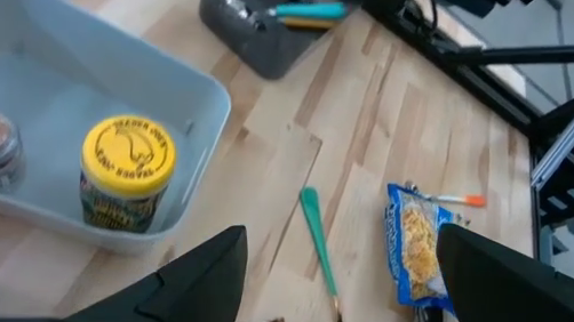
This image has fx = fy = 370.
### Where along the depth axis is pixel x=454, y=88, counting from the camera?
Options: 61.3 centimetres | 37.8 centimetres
61.3 centimetres

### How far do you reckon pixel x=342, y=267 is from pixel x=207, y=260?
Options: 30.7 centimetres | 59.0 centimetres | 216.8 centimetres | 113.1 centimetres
30.7 centimetres

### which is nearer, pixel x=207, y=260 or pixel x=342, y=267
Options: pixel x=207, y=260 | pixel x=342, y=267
pixel x=207, y=260

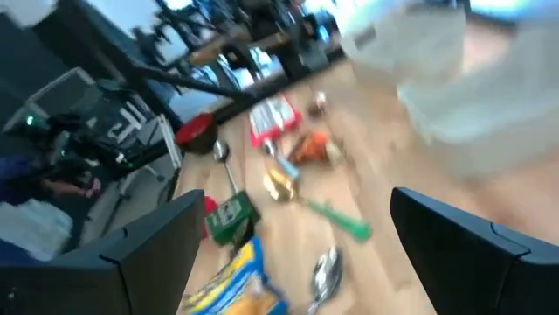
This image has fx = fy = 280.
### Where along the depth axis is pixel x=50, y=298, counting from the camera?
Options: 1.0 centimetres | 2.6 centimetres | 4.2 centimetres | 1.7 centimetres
4.2 centimetres

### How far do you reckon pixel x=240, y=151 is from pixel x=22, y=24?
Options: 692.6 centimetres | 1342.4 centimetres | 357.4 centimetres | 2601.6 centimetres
357.4 centimetres

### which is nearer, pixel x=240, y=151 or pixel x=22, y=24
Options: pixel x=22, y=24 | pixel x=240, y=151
pixel x=240, y=151

